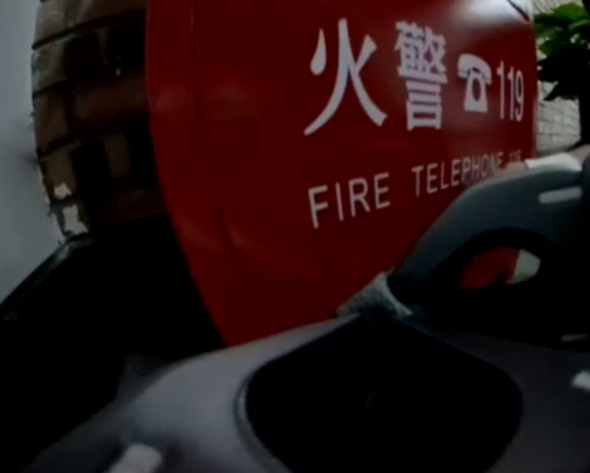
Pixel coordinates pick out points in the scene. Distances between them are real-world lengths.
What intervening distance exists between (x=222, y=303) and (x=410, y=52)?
5.79 inches

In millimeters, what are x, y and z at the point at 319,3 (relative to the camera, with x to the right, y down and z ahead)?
(3, -90, 62)

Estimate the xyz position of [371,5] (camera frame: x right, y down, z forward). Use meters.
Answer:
(0.026, -0.103, 0.066)

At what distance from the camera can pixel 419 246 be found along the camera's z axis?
0.301 ft

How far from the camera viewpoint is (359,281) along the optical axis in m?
0.12

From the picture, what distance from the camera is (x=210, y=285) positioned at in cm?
9.2

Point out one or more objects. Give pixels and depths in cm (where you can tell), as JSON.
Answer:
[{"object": "cloth", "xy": [374, 297], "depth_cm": 10.5}, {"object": "brick wall", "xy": [105, 3]}, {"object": "fire extinguisher box", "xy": [327, 51], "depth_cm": 7.1}]

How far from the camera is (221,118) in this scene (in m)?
0.07

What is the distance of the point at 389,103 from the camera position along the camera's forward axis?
87 mm

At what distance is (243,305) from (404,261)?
3.02 inches

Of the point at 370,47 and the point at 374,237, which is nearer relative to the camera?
the point at 370,47

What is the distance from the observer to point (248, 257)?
0.09m

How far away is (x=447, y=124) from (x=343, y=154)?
0.07m

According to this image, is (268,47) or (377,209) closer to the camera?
(268,47)

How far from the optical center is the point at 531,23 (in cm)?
8.5

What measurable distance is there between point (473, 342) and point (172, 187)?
0.11 metres

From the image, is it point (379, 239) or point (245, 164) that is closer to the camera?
point (245, 164)

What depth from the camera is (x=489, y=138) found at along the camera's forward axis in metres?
0.12
